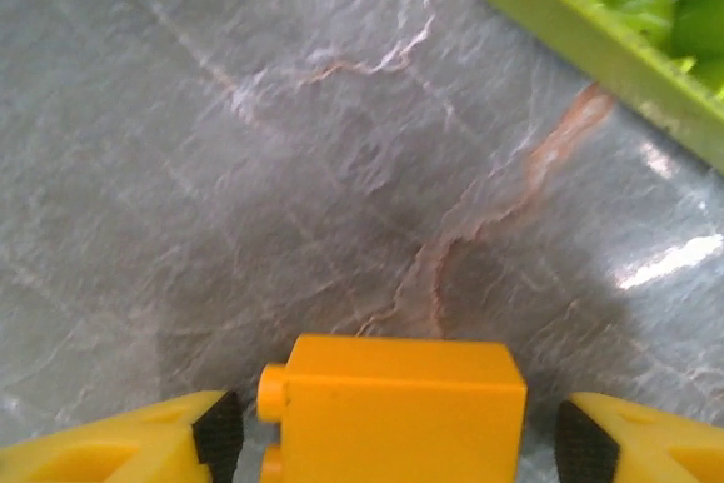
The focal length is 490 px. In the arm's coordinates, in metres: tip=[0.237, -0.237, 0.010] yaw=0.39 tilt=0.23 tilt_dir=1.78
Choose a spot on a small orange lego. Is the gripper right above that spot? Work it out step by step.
Small orange lego: at (392, 432)
Spot straight below the gripper: (397, 414)
Error right in the picture ~ -0.001 m
Error up in the picture ~ 0.007 m (measured in the arm's xy plane; from this camera angle, the point appears below the landing spot)
Picture right, in the arm's axes = (cos(yaw), sin(yaw)) = (cos(0.39), sin(0.39)) = (0.925, 0.380)
Picture up, in the arm's axes = (-sin(yaw), cos(yaw)) = (-0.380, 0.925)
Move = error right * picture right + error up * picture up = -0.001 * (0.925, 0.380) + 0.007 * (-0.380, 0.925) = (-0.004, 0.006) m
Goal = tip + move = (0.237, -0.237) + (-0.004, 0.006) = (0.233, -0.231) m
Length of the move = sqrt((-0.004)**2 + 0.006**2) = 0.007 m
Lined up (within 0.02 m)? 0.007 < 0.02, so yes
